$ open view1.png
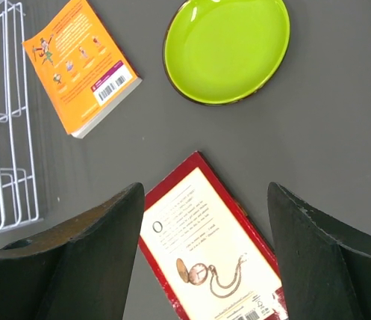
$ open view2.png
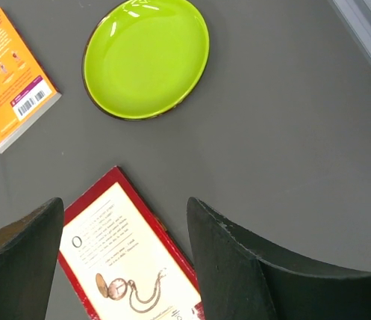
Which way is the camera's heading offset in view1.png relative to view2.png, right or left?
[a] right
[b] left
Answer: [b]
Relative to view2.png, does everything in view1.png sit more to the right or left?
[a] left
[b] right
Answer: [b]
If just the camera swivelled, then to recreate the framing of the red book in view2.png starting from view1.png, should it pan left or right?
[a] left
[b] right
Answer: [b]
